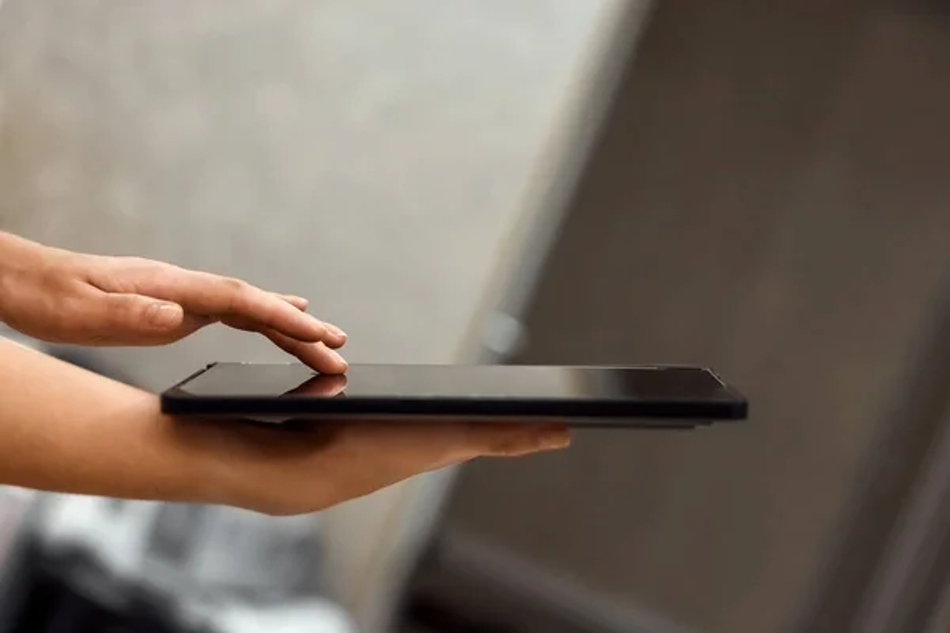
The camera is separated from the black tablet at (461, 396) by 660 millimeters.
From the lens, the spot at pixel (257, 447) is about 700 millimeters away.
The depth of the spot at pixel (10, 391) is 681 millimeters.
The actual distance between the spot at pixel (230, 472) and the black tablet at (461, 396) is close to 112 millimeters.
The range from the camera to the spot at pixel (230, 472) is 692 millimeters.
The spot at pixel (342, 445) is at a depth of 700 millimeters.
The Euclidean distance from the spot at pixel (342, 445) to the spot at pixel (10, 391) measures 145 millimeters.
